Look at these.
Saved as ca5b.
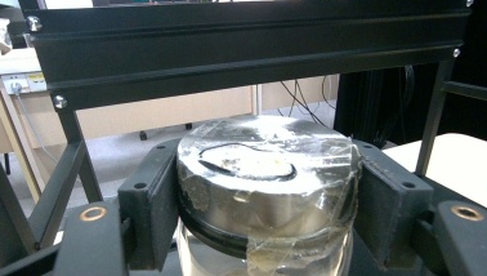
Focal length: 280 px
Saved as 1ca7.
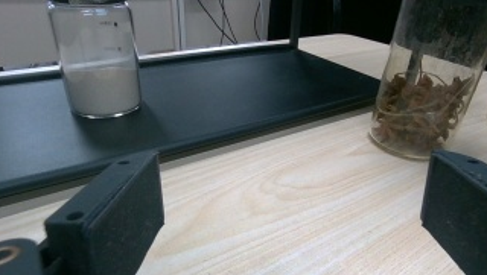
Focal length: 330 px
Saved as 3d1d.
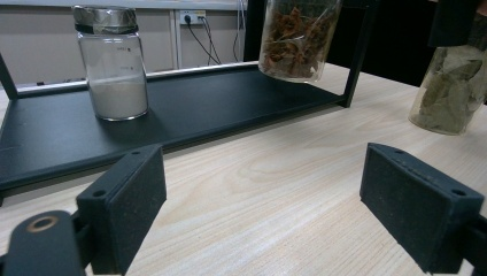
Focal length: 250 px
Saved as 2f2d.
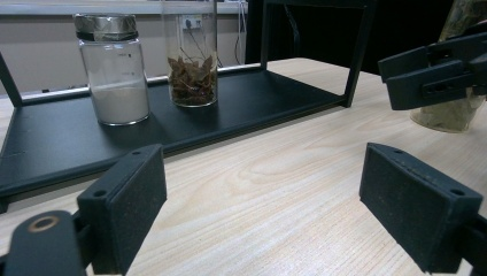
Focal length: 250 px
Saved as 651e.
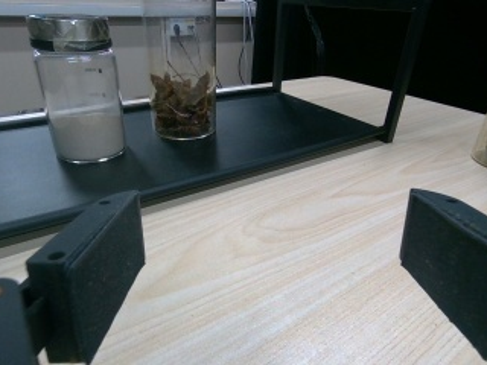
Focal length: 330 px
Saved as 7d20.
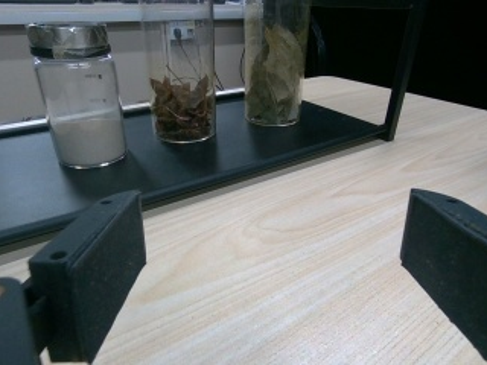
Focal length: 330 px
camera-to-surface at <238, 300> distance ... 16 cm
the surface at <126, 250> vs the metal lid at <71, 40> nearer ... the surface at <126, 250>
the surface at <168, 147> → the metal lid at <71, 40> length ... 12 cm
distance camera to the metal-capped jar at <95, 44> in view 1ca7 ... 24 cm
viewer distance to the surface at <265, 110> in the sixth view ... 36 cm
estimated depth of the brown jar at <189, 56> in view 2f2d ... 29 cm
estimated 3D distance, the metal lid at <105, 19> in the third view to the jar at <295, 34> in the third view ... 17 cm
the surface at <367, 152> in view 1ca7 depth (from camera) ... 25 cm
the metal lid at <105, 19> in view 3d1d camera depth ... 22 cm
